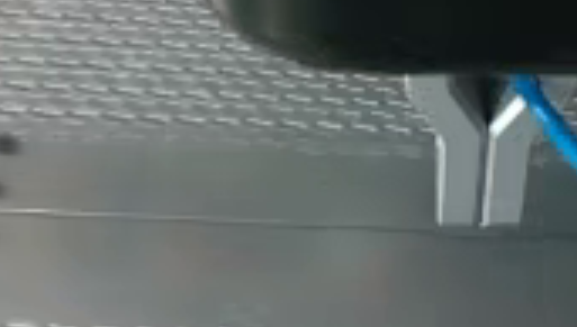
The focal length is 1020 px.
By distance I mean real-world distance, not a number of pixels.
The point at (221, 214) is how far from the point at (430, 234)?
11.3 cm

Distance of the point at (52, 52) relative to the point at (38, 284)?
16.5 cm

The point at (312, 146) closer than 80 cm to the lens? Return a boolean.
true

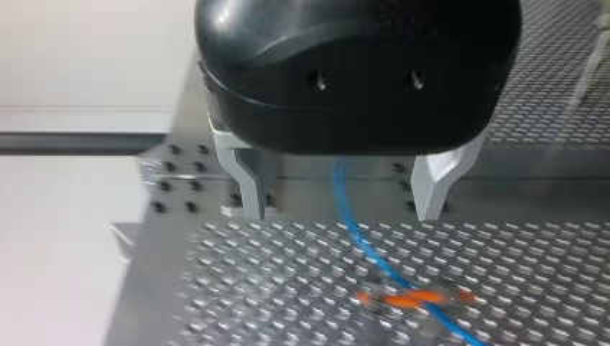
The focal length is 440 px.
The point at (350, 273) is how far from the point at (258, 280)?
7.6 cm

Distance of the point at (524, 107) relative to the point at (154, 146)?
47.8 cm

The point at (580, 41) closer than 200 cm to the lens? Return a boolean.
true

